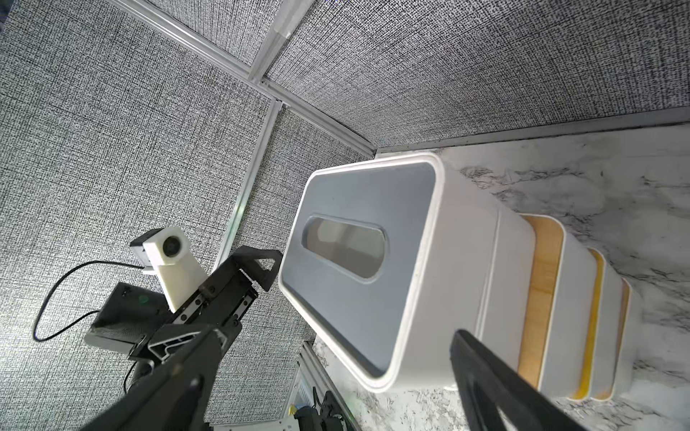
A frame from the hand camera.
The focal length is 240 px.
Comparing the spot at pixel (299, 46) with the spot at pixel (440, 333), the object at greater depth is the spot at pixel (299, 46).
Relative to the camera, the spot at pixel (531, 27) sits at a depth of three hundred nine millimetres.
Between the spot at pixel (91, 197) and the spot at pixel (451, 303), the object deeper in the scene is the spot at pixel (91, 197).
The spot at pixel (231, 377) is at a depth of eight hundred fifteen millimetres.
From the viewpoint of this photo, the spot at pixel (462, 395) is eighty-nine millimetres away.
